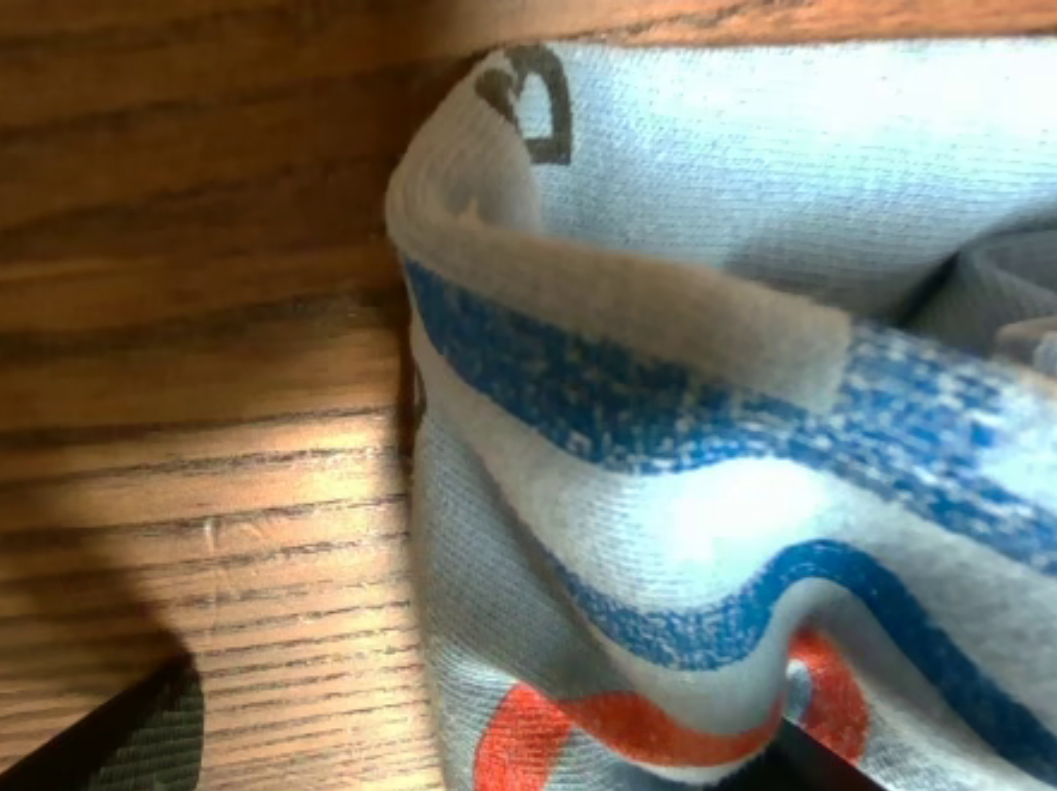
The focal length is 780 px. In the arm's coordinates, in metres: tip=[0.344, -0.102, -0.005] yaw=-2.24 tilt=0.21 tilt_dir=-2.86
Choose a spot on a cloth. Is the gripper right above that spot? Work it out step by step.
Cloth: pixel (787, 514)
Going straight down, the gripper lands at: (438, 709)
Offset right in the picture ≈ 0.022 m
Offset up in the picture ≈ 0.044 m
Picture right, in the arm's axes = (cos(yaw), sin(yaw)) = (cos(-2.24), sin(-2.24)) = (-0.620, -0.784)
Picture up, in the arm's axes = (-sin(yaw), cos(yaw)) = (0.784, -0.620)
Move = offset right × picture right + offset up × picture up = 0.022 × (-0.620, -0.784) + 0.044 × (0.784, -0.620) = (0.021, -0.045) m
New position = tip + move = (0.344, -0.102) + (0.021, -0.045) = (0.365, -0.147) m
Distance to move = √(0.021² + (-0.045)²) = 0.050 m
Lined up (within 0.02 m)? 0.050 ≥ 0.02, so no
